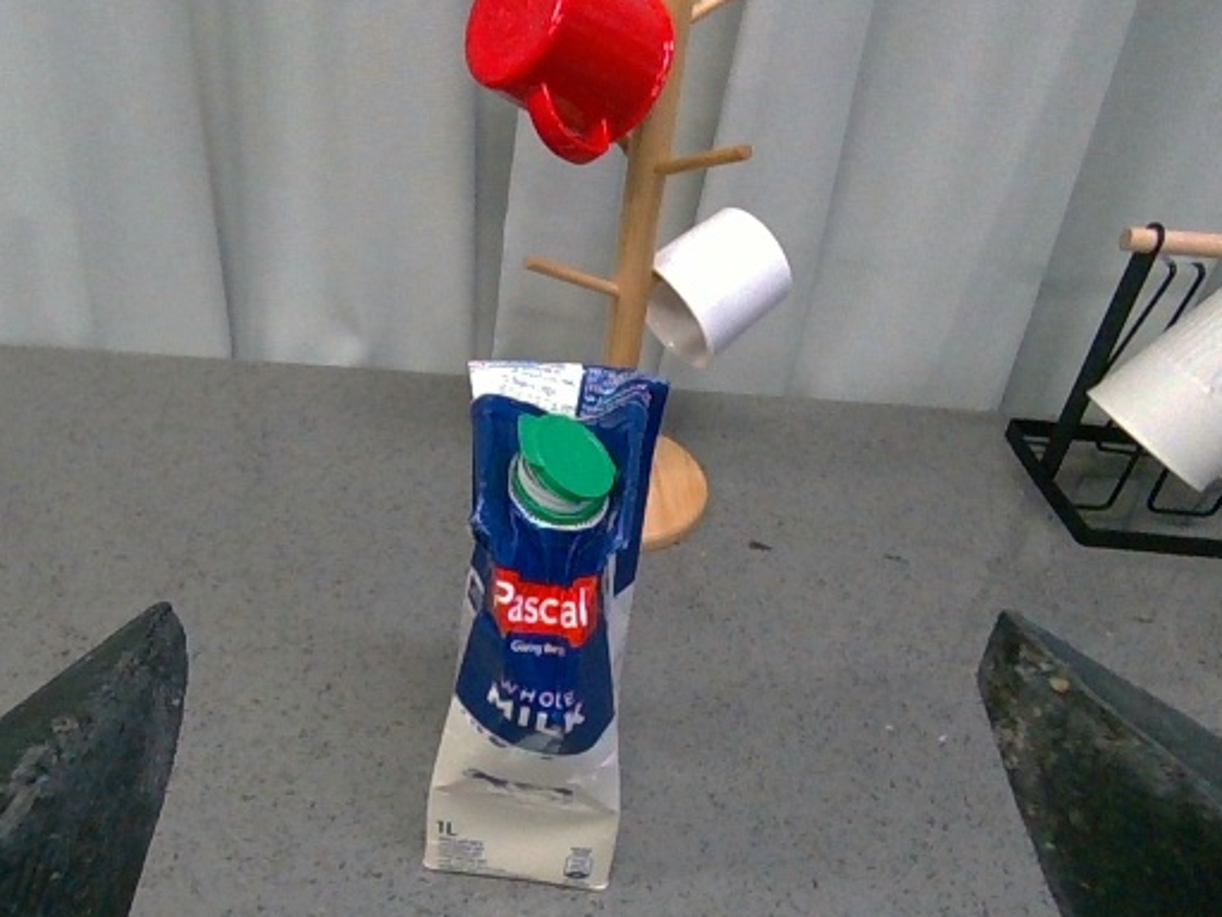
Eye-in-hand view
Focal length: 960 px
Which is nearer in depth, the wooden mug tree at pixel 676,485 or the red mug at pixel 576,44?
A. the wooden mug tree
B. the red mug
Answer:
B.
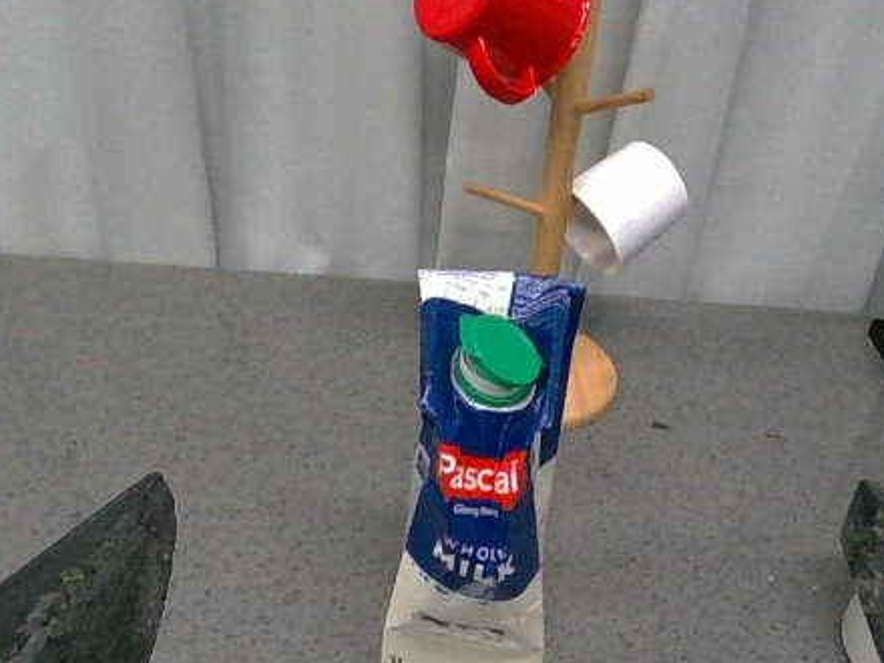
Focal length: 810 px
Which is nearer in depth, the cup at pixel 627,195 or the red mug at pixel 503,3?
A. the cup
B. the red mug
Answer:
B.
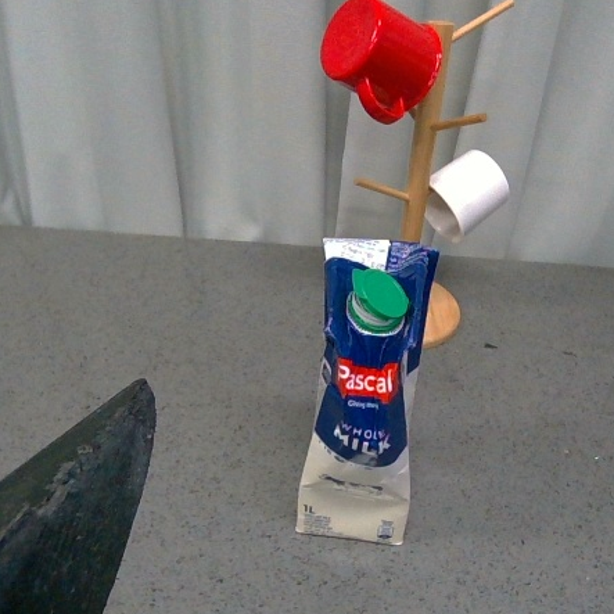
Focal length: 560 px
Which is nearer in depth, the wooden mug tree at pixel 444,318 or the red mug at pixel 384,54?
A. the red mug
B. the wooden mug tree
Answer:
A.
